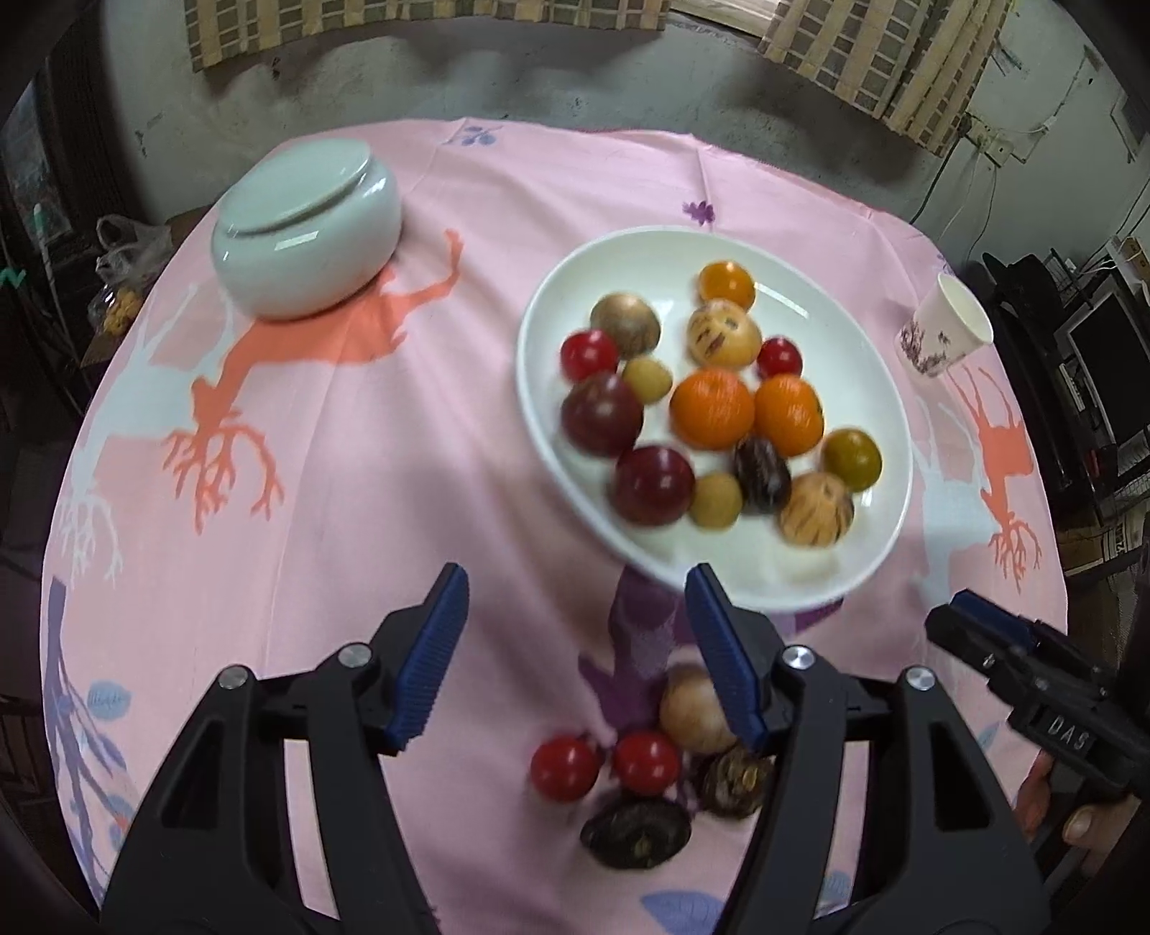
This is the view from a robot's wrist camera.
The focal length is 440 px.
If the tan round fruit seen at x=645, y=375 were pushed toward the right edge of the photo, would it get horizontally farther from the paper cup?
no
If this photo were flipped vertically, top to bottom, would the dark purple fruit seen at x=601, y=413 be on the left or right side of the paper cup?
left
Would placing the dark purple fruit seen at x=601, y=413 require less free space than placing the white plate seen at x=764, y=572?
yes
